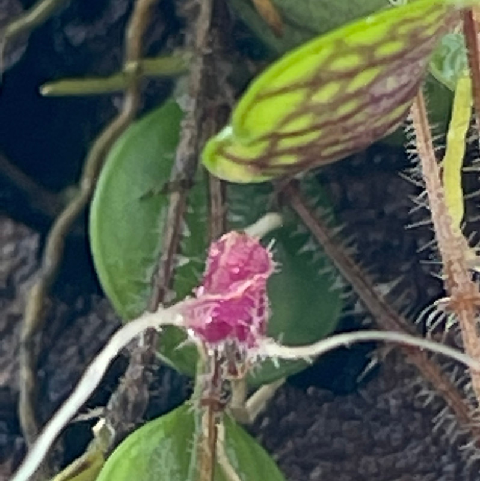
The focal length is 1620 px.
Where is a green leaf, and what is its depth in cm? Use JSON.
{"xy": [141, 246], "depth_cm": 11.9}
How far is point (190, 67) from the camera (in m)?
0.12
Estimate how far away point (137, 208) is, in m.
0.12
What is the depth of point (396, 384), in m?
0.13
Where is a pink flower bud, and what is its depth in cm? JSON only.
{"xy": [231, 293], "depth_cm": 10.6}
